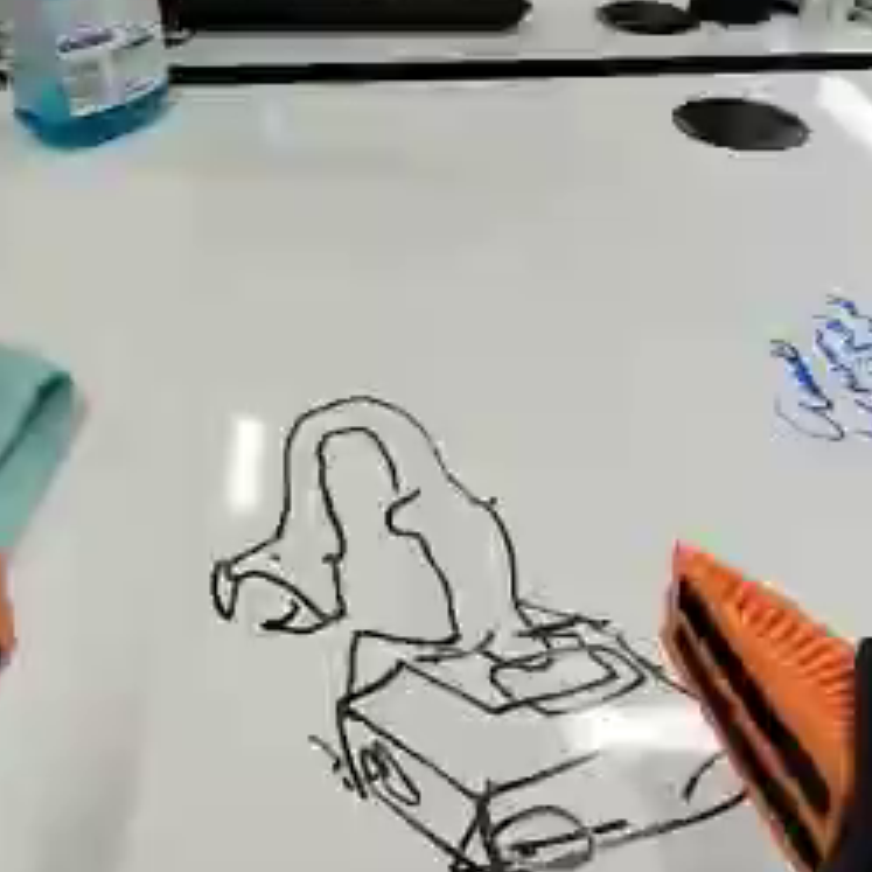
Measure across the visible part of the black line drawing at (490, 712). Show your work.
Actual size ≈ 15.4 cm
Edges: (282, 504), (624, 846)
Size in the image = √((624 − 282)² + (846 − 504)²) = 484 px
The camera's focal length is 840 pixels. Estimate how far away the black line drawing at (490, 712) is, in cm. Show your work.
Depth = focal length × actual size ÷ size in the image = 840 × 15.4 ÷ 484 = 26.7 cm
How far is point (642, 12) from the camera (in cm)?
75.9
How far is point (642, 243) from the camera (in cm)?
46.5
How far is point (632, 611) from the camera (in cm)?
28.1
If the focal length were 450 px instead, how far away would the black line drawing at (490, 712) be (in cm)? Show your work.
Depth = focal length × actual size ÷ size in the image = 450 × 15.4 ÷ 484 = 14.3 cm
